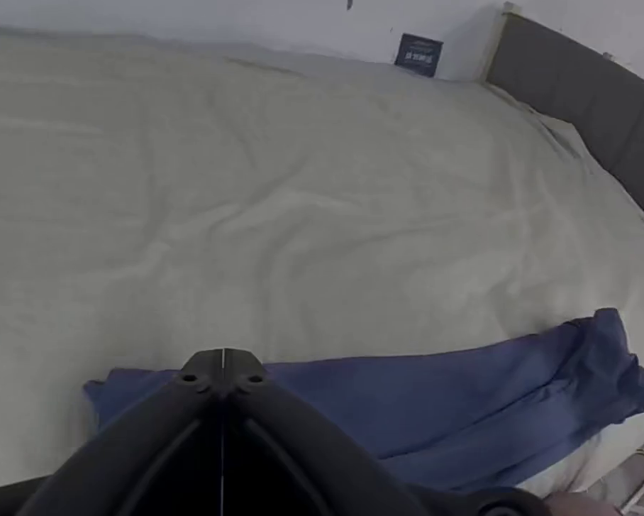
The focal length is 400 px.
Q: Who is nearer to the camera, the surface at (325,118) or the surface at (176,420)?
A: The surface at (176,420)
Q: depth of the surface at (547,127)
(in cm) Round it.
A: 105 cm
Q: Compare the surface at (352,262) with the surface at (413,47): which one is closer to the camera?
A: The surface at (352,262)
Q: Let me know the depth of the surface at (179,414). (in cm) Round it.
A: 8 cm
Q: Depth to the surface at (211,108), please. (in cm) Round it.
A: 65 cm
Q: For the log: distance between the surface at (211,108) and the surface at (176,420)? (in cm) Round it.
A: 66 cm
